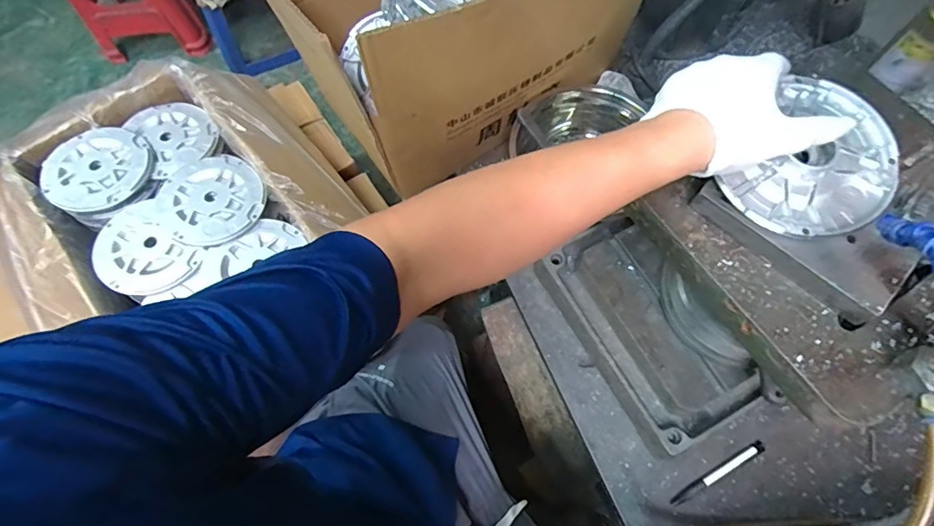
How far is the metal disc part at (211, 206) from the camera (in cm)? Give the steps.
Edge pixels: (155, 199), (267, 199)
Real size ≈ 15.3 cm
Size in the image = 267 - 155 = 112 px
Focal length ≈ 500 px
Depth = focal length · real size / size in the image = 500 · 15.3 / 112 = 68.3 cm
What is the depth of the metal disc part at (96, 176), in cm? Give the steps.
Edge pixels: (40, 171), (151, 170)
Real size ≈ 15.5 cm
Size in the image = √((151 - 40)² + (171 - 170)²) = 111 px
Depth = focal length · real size / size in the image = 500 · 15.5 / 111 = 69.8 cm
